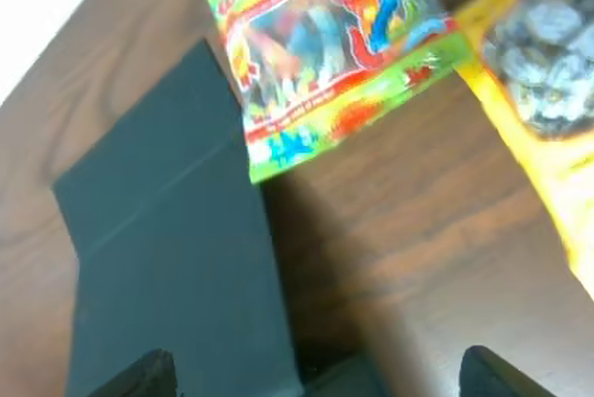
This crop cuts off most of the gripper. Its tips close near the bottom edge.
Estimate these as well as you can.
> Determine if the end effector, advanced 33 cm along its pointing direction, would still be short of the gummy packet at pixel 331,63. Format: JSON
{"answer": false}
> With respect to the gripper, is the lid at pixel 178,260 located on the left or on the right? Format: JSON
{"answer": "left"}
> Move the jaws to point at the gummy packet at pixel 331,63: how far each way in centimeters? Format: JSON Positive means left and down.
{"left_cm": -0.9, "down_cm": -4.3}
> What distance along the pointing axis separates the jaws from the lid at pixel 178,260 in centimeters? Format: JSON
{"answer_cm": 19.0}
